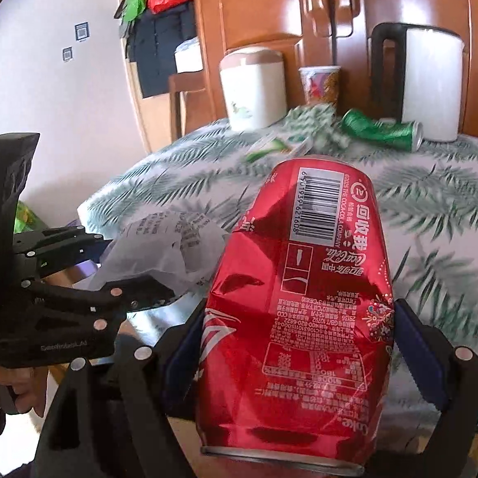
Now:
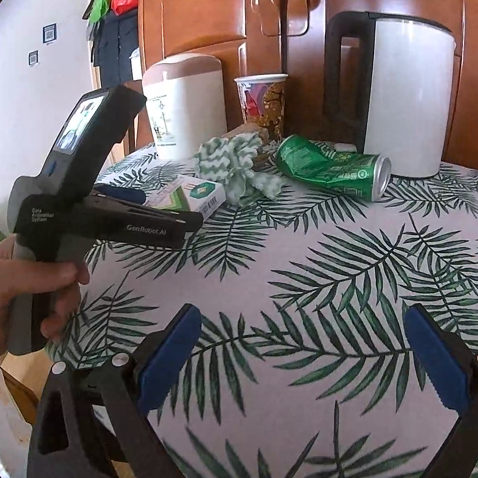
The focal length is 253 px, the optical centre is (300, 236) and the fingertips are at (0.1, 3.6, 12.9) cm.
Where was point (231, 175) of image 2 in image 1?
[316, 131]
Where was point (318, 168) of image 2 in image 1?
[373, 131]
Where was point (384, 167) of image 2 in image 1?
[418, 129]
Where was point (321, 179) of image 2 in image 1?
[377, 136]
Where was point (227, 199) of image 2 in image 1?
[313, 146]
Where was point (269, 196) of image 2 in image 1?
[342, 146]
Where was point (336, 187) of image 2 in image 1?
[388, 141]
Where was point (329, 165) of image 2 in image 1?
[381, 128]
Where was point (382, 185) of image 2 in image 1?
[417, 142]
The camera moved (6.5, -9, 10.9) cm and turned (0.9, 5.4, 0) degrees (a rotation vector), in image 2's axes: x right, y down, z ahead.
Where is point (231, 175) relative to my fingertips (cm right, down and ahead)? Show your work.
Same point in image 1: (316, 131)
Lens distortion: too large to triangulate
Depth by eye ≈ 26.0 cm
Right of the camera ≈ -7.4 cm
Down from the camera ≈ -6.5 cm
Offset = (right, down, depth) - fingertips = (-7.4, -6.5, 26.0) - (0.1, 3.6, 12.9) = (-7.5, -10.1, 13.1) cm
Between the fingers? no
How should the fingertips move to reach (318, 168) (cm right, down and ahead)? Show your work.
Same point in image 1: (373, 131)
Lens distortion: too large to triangulate
Depth by eye ≈ 30.3 cm
Right of the camera ≈ 2.2 cm
Down from the camera ≈ -8.3 cm
Offset = (right, down, depth) - fingertips = (2.2, -8.3, 30.3) - (0.1, 3.6, 12.9) = (2.1, -11.9, 17.4) cm
Between the fingers? no
